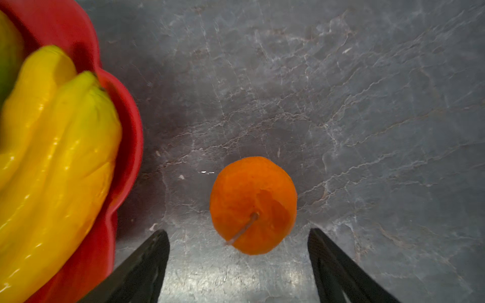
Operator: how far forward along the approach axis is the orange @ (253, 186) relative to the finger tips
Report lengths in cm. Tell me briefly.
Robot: 1.8cm or so.
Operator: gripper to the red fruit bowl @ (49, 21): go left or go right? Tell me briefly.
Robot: Looks like left.
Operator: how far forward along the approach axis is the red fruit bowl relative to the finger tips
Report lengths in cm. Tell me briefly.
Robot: 8.9cm along the approach axis.
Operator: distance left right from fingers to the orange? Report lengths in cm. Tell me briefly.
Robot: For the orange: 1.0cm to the right.
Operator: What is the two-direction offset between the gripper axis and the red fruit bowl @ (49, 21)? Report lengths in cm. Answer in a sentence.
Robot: It's 13.7cm to the left and 10.7cm up in the gripper's frame.
